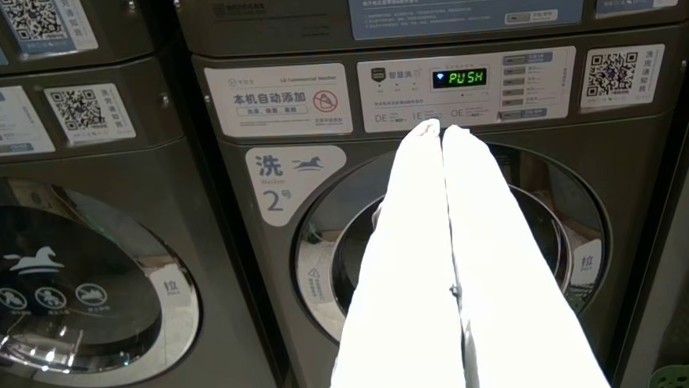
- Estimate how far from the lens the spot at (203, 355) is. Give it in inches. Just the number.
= 43.3
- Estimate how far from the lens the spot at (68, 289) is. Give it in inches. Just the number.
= 39.6
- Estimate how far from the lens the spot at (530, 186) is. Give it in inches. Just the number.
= 30.6
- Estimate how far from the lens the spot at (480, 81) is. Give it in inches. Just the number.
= 26.2
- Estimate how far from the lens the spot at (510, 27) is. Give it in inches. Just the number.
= 24.3
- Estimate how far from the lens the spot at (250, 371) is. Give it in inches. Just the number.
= 45.1
